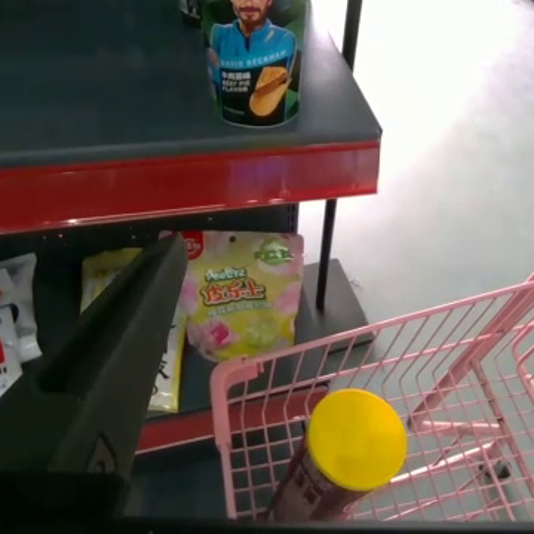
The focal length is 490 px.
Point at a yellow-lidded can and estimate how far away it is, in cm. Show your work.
Position in the image: (346, 460)
Opposite edges: (301, 446), (383, 484)
Span in pixels = √((383 - 301)² + (484 - 446)²) = 90 px
True span ≈ 5.8 cm
Depth = focal length · true span / span in pixels = 490 · 5.8 / 90 = 31.6 cm
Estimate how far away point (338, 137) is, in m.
0.33
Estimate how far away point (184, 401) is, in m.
0.63
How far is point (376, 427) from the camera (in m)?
0.34
